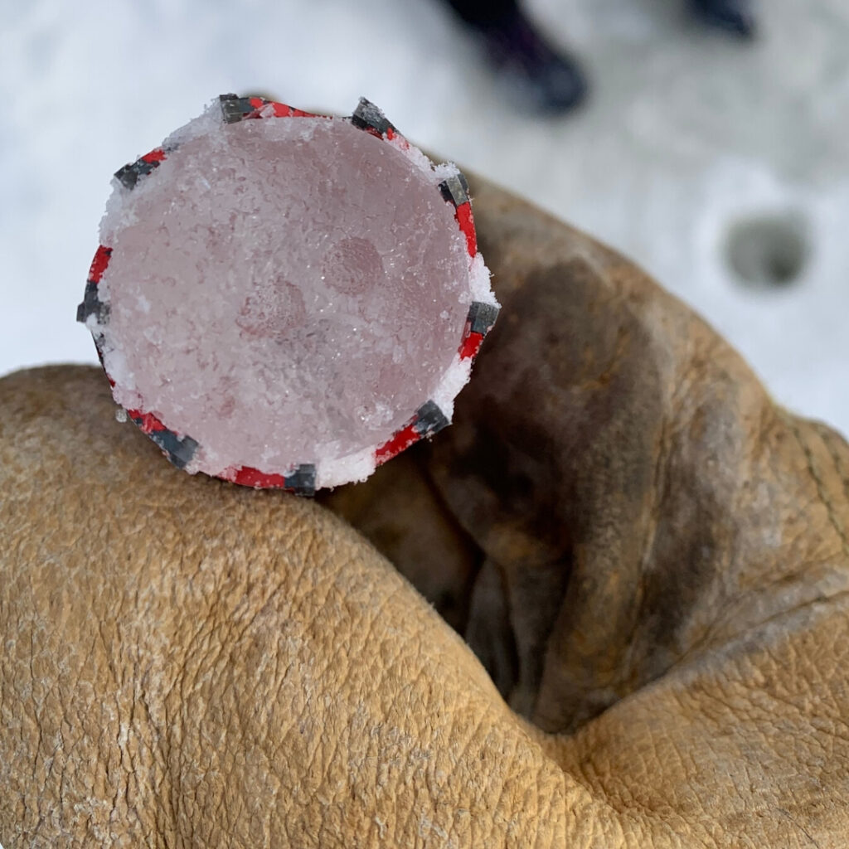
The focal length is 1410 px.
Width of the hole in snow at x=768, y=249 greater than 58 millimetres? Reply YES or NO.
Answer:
YES
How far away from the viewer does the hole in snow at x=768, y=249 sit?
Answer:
124.9 centimetres from the camera.
